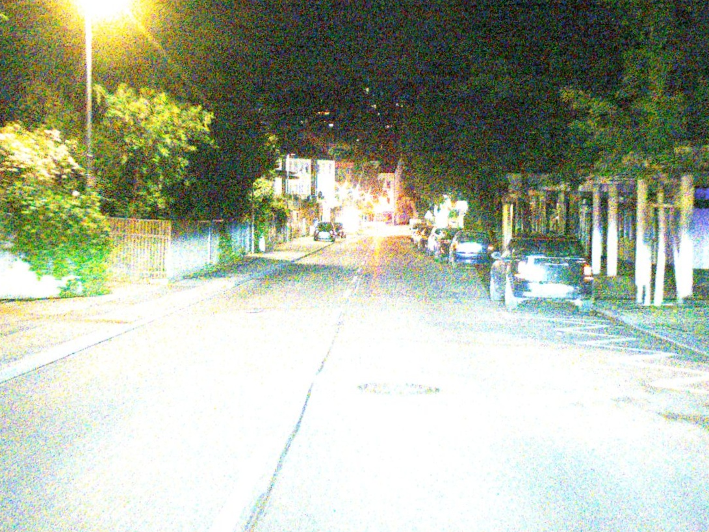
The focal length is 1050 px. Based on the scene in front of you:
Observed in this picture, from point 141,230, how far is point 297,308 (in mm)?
7750

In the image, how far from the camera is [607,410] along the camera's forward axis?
351 inches

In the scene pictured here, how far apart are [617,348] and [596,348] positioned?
30 cm

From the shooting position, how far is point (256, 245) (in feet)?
167

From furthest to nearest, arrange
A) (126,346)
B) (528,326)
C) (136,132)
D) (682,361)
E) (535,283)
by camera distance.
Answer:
(136,132)
(535,283)
(528,326)
(126,346)
(682,361)

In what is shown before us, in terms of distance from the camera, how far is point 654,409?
8.92 metres

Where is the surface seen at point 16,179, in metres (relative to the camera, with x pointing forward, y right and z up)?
(22.00, -6.96, 1.70)

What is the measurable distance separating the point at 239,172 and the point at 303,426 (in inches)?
1150

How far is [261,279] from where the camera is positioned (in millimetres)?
31728

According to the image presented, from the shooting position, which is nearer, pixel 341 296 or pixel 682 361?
pixel 682 361

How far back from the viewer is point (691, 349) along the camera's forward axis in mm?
14166

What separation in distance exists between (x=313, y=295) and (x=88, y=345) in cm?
1056

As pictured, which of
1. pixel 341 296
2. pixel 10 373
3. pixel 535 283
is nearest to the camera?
pixel 10 373

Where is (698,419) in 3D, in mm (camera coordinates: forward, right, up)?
(8453, 2794, -1193)

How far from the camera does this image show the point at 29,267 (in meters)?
21.7

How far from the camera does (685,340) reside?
14.9 metres

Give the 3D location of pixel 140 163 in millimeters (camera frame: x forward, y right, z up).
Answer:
(25937, -5235, 2403)

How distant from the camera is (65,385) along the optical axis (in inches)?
413

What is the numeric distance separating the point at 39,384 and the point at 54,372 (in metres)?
1.01

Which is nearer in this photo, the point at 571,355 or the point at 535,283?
the point at 571,355

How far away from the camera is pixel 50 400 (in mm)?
9600

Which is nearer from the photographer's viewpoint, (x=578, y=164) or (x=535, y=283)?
(x=535, y=283)

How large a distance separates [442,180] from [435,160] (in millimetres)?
3110
